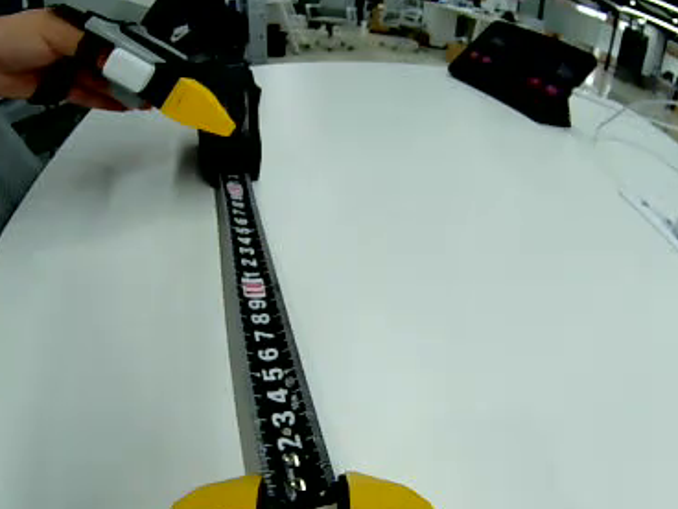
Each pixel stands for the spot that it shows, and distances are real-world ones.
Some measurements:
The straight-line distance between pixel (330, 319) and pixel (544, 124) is 45.0cm.
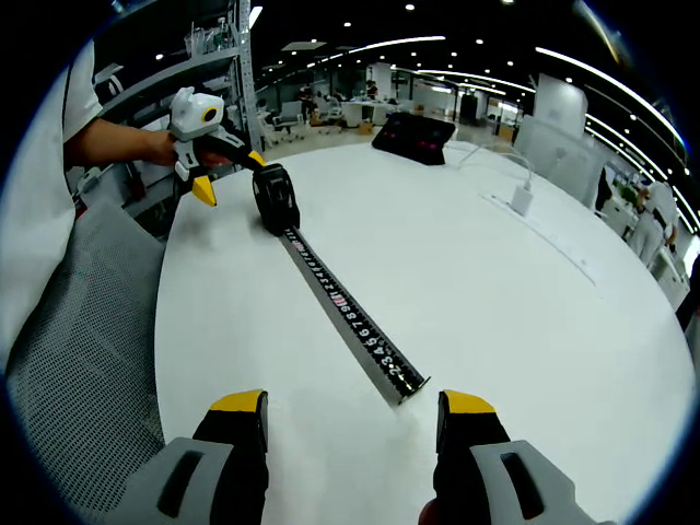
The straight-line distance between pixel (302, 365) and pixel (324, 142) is 386.5cm.
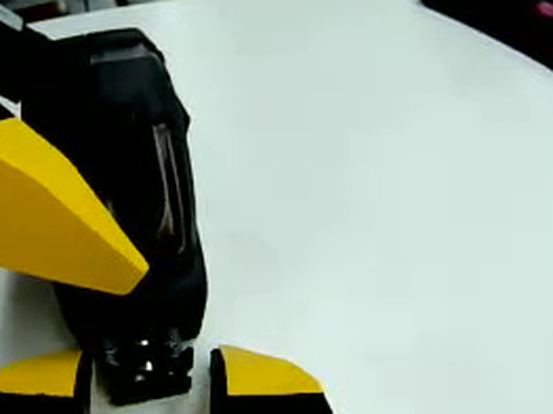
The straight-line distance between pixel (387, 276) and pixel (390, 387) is 5.1cm.
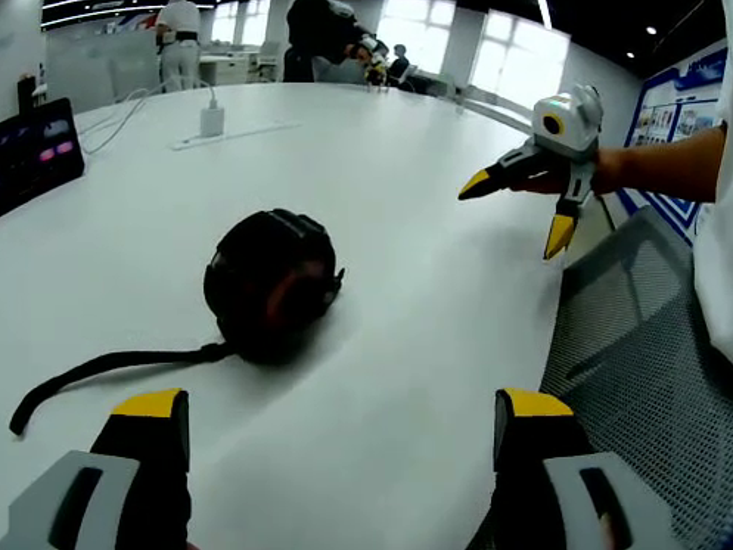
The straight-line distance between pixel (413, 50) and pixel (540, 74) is 230.4cm.
